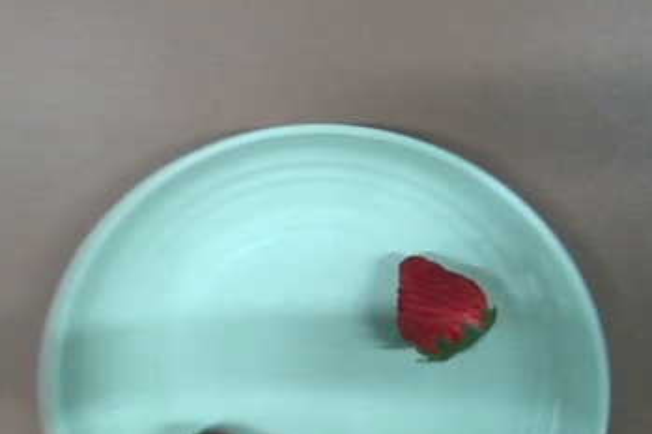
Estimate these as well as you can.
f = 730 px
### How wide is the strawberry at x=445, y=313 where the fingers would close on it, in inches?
approximately 1.3 inches

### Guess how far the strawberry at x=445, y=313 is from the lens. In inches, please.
approximately 9.7 inches

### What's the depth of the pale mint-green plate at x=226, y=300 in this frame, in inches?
approximately 10.8 inches

